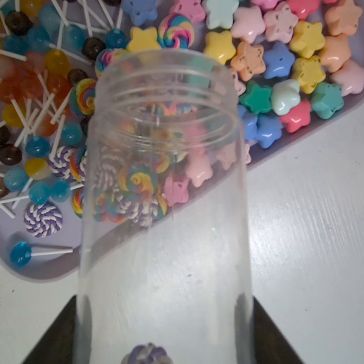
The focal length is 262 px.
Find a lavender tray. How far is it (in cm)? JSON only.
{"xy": [41, 273], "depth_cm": 19.7}
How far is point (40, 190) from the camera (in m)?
0.183
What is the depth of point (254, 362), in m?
0.071
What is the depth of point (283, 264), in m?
0.218
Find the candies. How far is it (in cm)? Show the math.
Position in the image: (276, 38)
Opposite edges: (268, 11), (290, 40)
Size in pixels = √((290 - 268)² + (40 - 11)²) = 36 px
True size ≈ 2.3 cm
Depth = focal length × true size / size in pixels = 262 × 2.3 / 36 = 16.7 cm
